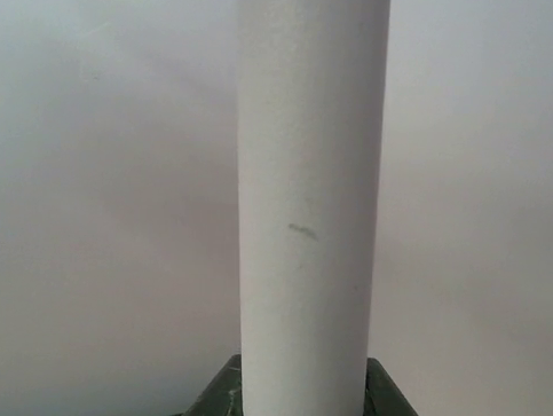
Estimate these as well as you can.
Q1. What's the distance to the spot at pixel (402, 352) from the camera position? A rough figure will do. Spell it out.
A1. fifty-eight centimetres

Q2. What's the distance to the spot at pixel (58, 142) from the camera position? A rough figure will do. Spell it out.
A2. fifty-six centimetres

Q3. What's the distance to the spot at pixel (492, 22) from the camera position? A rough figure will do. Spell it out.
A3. forty centimetres

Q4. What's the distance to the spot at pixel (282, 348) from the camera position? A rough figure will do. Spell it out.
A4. seven centimetres

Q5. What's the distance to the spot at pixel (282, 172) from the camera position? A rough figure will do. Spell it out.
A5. six centimetres

